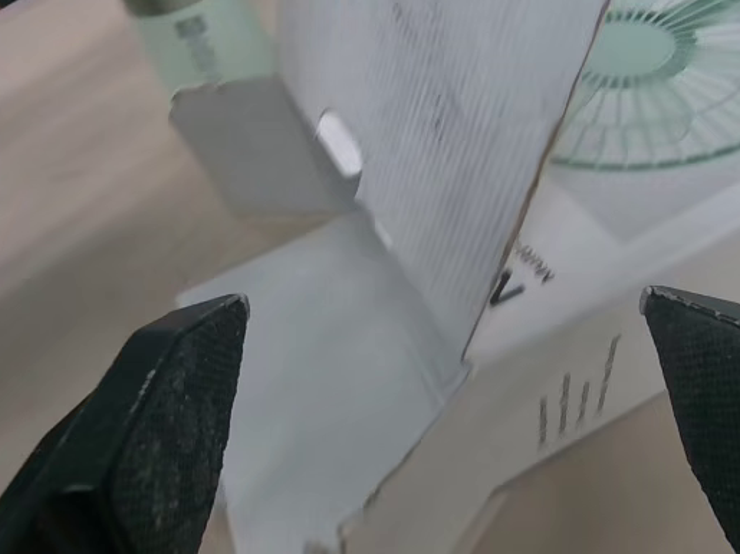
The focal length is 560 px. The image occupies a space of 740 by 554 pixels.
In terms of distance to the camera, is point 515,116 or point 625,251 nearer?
point 515,116

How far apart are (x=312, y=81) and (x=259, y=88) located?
5.1 cm

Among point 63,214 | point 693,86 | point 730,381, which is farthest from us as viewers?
point 63,214

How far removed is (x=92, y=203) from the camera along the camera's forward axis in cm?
32.9

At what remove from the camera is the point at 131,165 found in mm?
341

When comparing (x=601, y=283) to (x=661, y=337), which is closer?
(x=661, y=337)

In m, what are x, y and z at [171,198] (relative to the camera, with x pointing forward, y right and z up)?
(0.312, -0.108, 0.043)

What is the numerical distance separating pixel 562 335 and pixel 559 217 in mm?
30

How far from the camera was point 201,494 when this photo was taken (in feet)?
0.26

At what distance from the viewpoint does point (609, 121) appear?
15.2 centimetres

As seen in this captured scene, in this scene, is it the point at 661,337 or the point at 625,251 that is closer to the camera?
the point at 661,337

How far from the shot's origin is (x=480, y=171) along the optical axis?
102 millimetres

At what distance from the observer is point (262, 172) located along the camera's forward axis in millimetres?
258

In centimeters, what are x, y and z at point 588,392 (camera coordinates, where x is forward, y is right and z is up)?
(15.0, 5.9, -3.1)

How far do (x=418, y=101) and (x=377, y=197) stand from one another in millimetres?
30

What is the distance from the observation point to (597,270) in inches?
4.82

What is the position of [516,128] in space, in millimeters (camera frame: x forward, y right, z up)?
(92, 24, 25)

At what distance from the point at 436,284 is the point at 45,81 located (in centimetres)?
44.4

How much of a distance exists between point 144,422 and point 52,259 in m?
0.28

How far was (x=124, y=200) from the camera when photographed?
0.32m

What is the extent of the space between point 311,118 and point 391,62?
0.06 m

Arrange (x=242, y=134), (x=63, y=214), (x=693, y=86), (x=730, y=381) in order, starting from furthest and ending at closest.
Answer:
(x=63, y=214) → (x=242, y=134) → (x=693, y=86) → (x=730, y=381)

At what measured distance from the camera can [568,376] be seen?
0.452 ft
